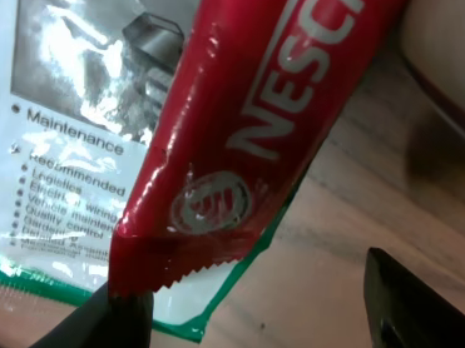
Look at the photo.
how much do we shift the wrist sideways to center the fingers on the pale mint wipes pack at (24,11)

Approximately 37 mm left.

